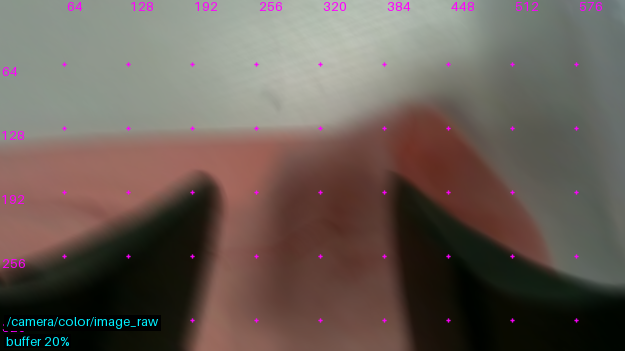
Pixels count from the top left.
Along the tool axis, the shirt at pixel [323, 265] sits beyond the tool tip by 0.019 metres.
